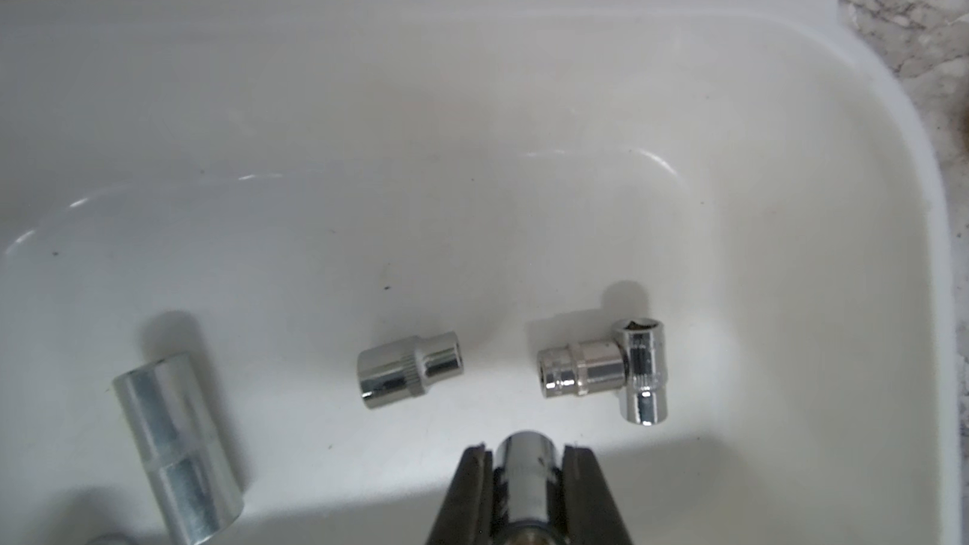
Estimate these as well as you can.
### Tap the stepped socket located at (411, 371) on its side nearest the big socket located at (178, 449). Does it scoot right or left as the camera sees it?
[A] left [B] right
[B]

### Which way, left or right, would the big socket located at (178, 449) travel in the picture if someone kicked it straight away from the stepped socket located at (411, 371)?
[A] left [B] right
[A]

